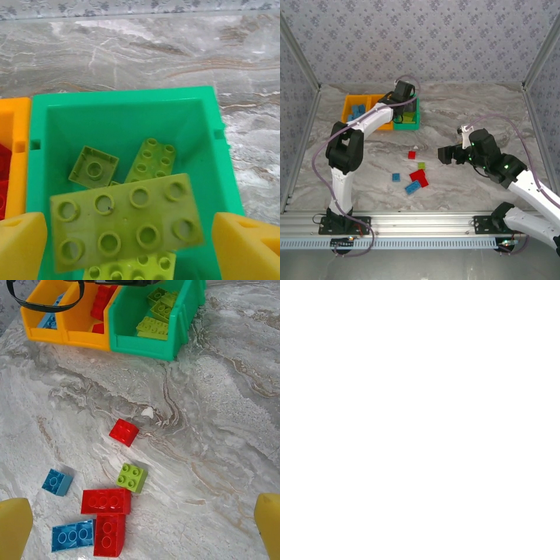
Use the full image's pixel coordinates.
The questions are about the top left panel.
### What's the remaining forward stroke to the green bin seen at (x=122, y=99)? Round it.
About 3 inches.

